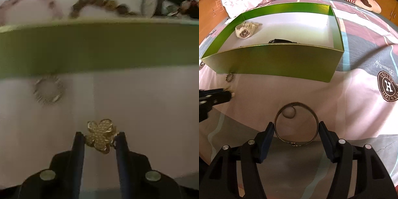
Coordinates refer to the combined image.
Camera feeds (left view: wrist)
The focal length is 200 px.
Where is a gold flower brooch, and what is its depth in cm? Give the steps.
Position in the image: (100, 136)
Edges: (96, 150), (105, 118)
Size in the image = √((105 - 96)² + (150 - 118)²) = 33 px
Real size ≈ 2.2 cm
Distance from the camera = focal length × real size / size in the image = 200 × 2.2 / 33 = 13.3 cm
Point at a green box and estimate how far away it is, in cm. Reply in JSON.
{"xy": [99, 43], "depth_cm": 11.0}
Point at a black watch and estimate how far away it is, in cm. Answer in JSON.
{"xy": [160, 3], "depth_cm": 14.9}
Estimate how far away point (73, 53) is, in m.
0.117
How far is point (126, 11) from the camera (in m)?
0.173
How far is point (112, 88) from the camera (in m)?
0.156
